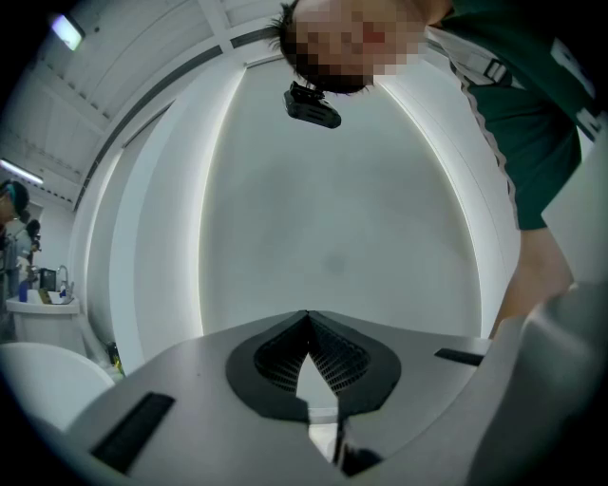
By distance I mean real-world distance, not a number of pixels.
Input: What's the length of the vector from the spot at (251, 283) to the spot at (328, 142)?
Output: 16.7 inches.
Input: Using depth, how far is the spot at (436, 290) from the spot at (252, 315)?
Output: 16.7 inches.
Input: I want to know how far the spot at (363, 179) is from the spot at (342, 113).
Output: 11.5 inches.
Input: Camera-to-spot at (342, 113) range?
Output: 15.0 inches.
